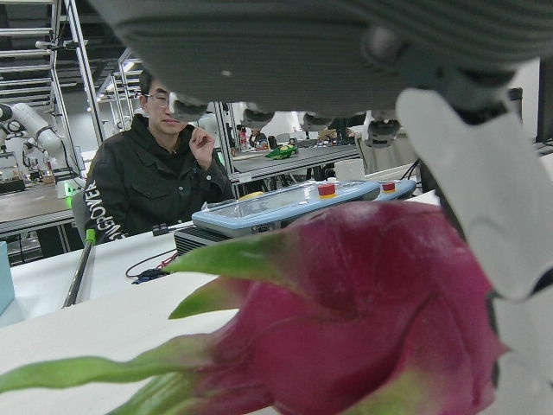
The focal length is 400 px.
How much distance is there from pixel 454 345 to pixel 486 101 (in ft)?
0.266

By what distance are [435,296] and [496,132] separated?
0.221 ft

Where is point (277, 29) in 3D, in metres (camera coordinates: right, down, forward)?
(0.000, -0.034, 0.077)

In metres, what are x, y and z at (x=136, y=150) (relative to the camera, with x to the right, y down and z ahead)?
(-0.464, -0.180, 1.308)

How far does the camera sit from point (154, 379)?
13.5cm

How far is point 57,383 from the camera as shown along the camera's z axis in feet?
0.462

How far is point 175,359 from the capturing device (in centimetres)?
13.5

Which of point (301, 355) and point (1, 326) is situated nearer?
point (301, 355)

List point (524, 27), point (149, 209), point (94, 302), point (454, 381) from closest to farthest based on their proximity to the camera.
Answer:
1. point (524, 27)
2. point (454, 381)
3. point (94, 302)
4. point (149, 209)

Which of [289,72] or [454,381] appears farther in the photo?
[454,381]

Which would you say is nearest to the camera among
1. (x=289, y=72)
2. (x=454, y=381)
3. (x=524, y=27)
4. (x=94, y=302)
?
(x=524, y=27)

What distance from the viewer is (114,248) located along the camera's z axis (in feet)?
3.242

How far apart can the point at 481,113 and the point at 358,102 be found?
0.110ft

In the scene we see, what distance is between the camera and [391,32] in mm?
72

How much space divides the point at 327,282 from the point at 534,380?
0.061 meters

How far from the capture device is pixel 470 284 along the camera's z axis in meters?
0.126

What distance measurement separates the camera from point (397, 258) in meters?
0.131

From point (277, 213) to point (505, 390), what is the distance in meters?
0.522

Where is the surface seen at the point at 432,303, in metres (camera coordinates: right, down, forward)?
(0.048, 0.030, 0.123)

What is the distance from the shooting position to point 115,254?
92.8 cm

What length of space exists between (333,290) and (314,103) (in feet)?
0.199

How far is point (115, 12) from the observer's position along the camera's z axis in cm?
7.6

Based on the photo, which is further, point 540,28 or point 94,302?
point 94,302
